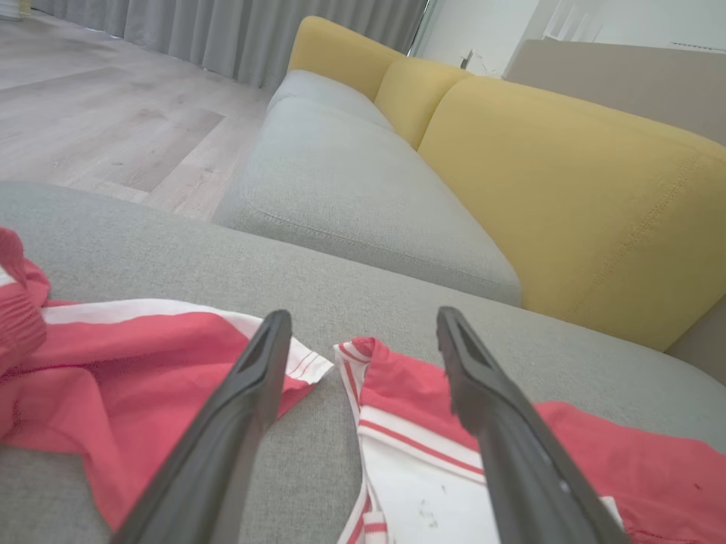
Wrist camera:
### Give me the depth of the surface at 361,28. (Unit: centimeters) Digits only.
318.2

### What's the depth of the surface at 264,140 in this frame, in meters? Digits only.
0.826

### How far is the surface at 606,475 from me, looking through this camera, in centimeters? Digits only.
22.7

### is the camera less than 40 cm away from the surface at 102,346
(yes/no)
Yes

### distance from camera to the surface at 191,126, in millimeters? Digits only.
1774

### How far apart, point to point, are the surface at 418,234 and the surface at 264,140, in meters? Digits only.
0.431

